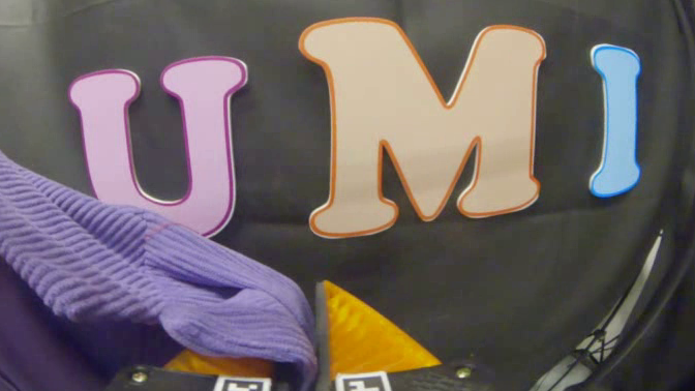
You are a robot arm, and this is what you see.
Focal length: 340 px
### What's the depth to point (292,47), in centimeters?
It's about 36.8 centimeters away.

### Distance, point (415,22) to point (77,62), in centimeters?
Somewhere around 52.2 centimeters.

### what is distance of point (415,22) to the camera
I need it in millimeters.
Maybe 372 millimeters.

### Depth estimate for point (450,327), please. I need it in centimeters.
Around 52.0 centimeters.

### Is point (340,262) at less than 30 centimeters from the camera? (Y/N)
N

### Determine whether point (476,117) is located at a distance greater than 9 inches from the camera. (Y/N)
Y

